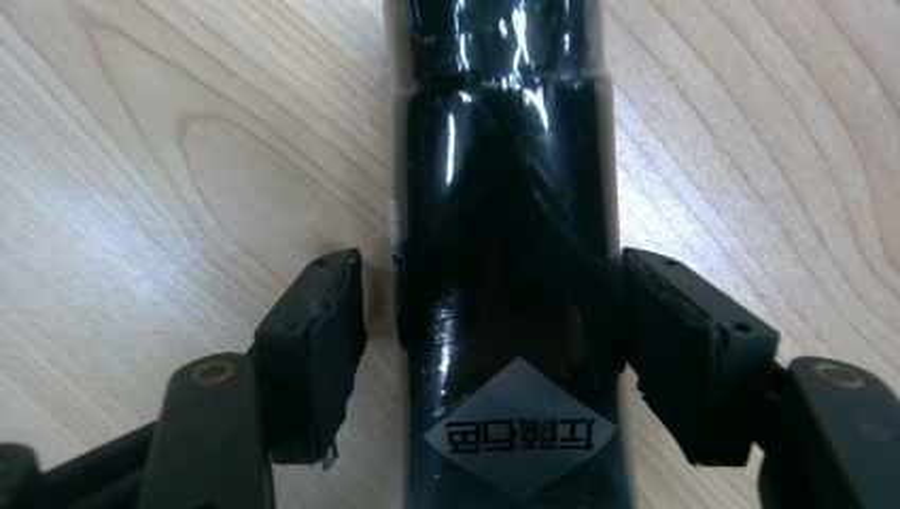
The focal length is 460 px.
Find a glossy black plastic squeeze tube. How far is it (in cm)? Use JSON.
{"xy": [508, 221], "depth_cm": 7.0}
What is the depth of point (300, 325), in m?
0.066
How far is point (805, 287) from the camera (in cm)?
11.4
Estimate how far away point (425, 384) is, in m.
0.077
